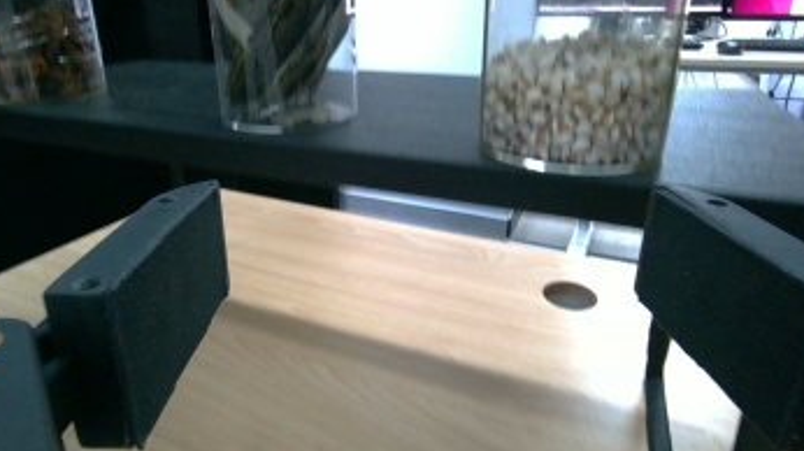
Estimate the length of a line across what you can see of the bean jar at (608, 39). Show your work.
Real size ≈ 5.8 cm
Endpoints: (486, 39), (679, 39)
Apparent size = 679 - 486 = 193 px
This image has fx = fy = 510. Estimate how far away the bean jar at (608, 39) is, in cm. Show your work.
Depth = focal length * real size / apparent size = 510 * 5.8 / 193 = 15.3 cm
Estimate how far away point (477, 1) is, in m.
1.727
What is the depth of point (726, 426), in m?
0.333
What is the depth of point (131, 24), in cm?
142.7
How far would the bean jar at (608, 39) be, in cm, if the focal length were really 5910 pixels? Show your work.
Depth = focal length * real size / apparent size = 5910 * 5.8 / 193 = 177.6 cm
